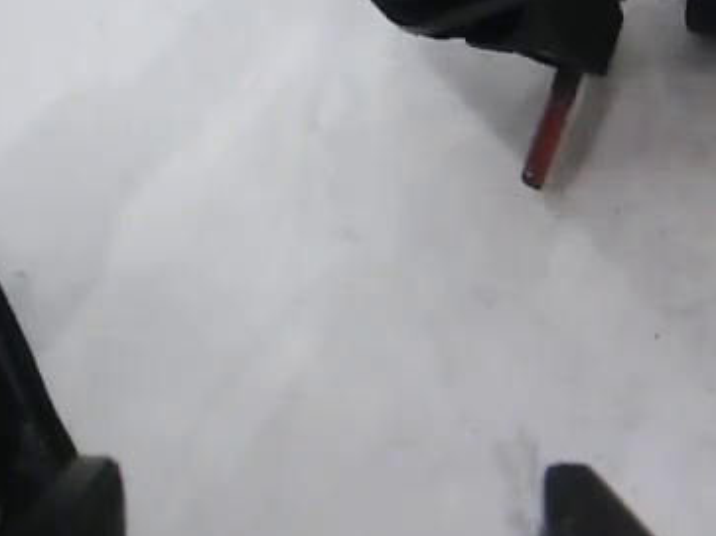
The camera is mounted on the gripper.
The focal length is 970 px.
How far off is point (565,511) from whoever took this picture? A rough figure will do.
about 11 cm
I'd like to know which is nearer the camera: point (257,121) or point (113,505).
point (113,505)
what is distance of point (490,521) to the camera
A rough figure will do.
about 31 cm
